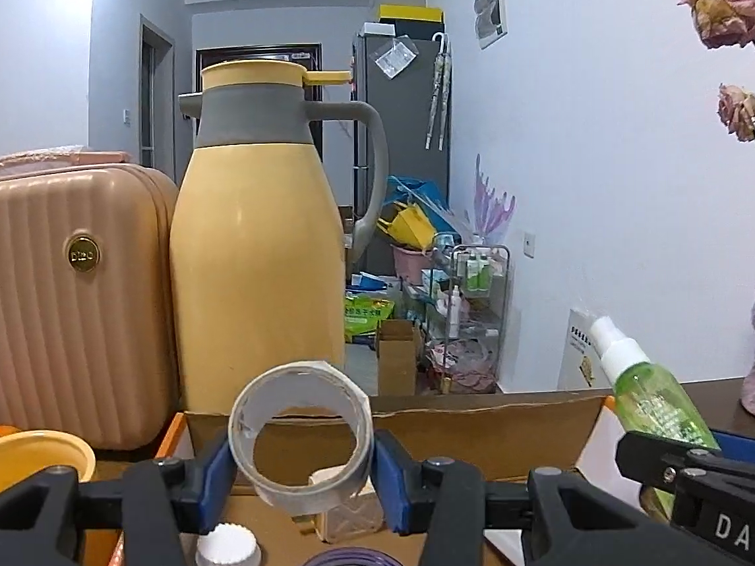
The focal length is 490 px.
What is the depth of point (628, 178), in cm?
101.2
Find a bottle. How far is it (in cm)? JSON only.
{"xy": [650, 399], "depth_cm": 15.9}
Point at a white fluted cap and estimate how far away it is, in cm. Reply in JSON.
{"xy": [227, 548], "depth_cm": 27.0}
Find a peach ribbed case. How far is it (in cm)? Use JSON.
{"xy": [24, 308], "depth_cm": 33.7}
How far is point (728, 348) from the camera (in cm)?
67.8
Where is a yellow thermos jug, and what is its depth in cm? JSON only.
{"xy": [258, 247], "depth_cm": 33.5}
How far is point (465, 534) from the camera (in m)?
0.072
